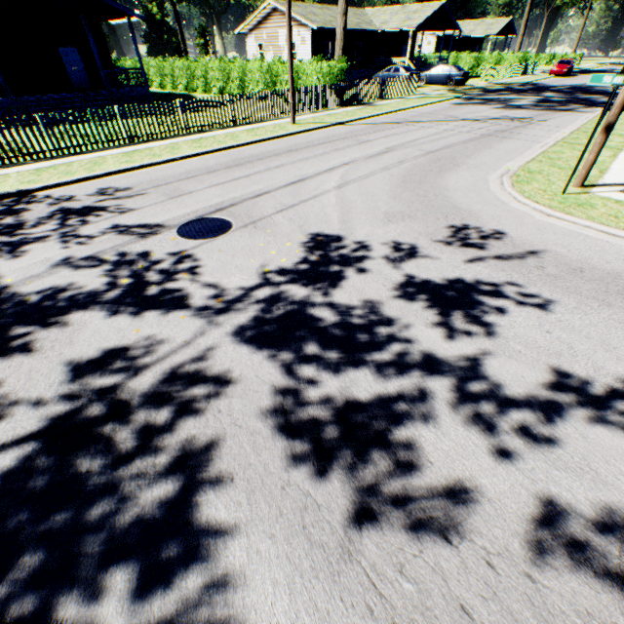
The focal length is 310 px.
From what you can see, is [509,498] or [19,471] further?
[19,471]

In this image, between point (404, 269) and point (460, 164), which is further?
point (460, 164)

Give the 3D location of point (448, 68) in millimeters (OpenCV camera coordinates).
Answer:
(12860, -23001, 29500)

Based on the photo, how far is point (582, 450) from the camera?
282 centimetres

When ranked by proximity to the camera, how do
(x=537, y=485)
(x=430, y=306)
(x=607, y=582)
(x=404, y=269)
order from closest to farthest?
1. (x=607, y=582)
2. (x=537, y=485)
3. (x=430, y=306)
4. (x=404, y=269)

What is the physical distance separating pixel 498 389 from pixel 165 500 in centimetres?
336

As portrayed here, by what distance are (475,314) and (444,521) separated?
2.73 m

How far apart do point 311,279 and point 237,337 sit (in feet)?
5.29

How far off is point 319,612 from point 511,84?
42890 millimetres

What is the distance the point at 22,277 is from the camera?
5.12 m

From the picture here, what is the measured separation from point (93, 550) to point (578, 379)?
4.77m

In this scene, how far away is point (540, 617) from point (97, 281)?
20.5 ft

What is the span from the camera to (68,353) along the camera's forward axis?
12.5 ft

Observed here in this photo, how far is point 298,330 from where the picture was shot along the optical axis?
407 centimetres

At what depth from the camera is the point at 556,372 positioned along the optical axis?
349 centimetres

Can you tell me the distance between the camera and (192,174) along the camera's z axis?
31.0ft

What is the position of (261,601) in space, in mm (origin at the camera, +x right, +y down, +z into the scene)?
(-332, 1913, 2064)

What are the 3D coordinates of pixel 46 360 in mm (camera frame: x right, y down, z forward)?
(-3165, 575, 3717)

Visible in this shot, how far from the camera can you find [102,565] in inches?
87.2

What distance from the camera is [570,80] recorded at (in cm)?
3428

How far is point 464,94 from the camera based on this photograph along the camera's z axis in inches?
984

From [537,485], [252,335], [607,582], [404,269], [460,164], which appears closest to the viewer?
[607,582]

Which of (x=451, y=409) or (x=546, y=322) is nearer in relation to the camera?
(x=451, y=409)
